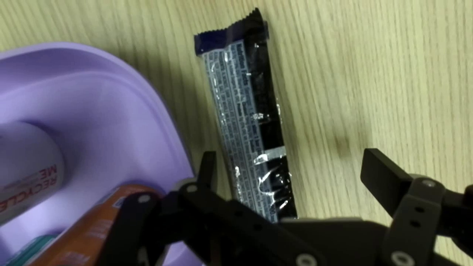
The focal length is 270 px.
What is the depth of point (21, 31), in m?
0.175
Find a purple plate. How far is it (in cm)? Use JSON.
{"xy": [121, 107], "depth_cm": 17.8}
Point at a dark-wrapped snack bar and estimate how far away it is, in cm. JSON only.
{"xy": [248, 121], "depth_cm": 15.9}
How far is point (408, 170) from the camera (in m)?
0.180
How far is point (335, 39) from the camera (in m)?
0.165
